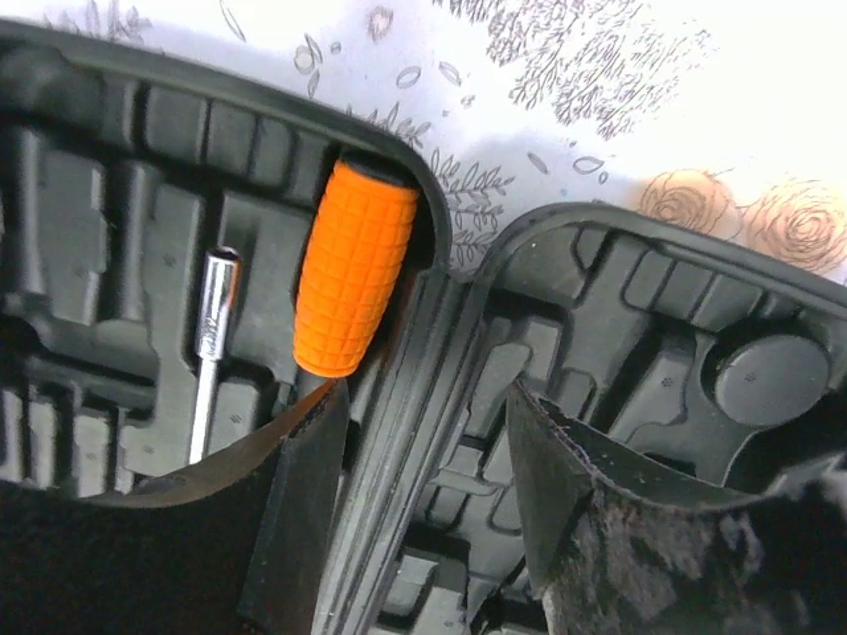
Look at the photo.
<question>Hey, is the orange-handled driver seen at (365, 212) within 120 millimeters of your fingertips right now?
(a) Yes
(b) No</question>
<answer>(a) Yes</answer>
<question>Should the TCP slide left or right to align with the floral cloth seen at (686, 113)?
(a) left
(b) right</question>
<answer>(b) right</answer>
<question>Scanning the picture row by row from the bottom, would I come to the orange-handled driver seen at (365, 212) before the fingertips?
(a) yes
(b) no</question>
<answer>(b) no</answer>
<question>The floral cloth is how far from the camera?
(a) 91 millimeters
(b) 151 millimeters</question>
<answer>(b) 151 millimeters</answer>
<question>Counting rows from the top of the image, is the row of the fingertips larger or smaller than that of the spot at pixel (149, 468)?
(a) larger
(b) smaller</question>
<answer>(b) smaller</answer>
